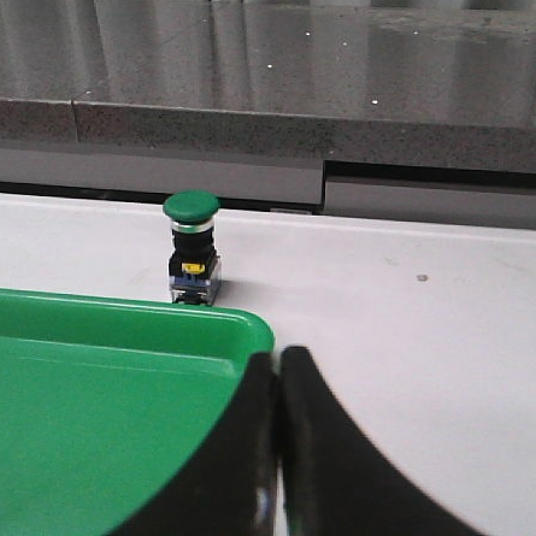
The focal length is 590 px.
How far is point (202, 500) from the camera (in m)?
0.067
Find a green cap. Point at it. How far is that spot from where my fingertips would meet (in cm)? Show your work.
Where the fingertips would meet: at (288, 395), depth ~ 11.7 cm
Green cap: at (187, 207), depth ~ 39.6 cm
Ahead = object depth - fingertip depth = 39.6 - 11.7 = 27.9 cm
Right of the fingertips ~ -6.1 cm
Down from the fingertips ~ -4.9 cm
Total distance = sqrt(ahead**2 + right**2 + down**2) = sqrt(27.9**2 + (-6.1)**2 + (-4.9)**2) = 29.0 cm
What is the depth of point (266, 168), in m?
0.542
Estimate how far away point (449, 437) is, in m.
0.327
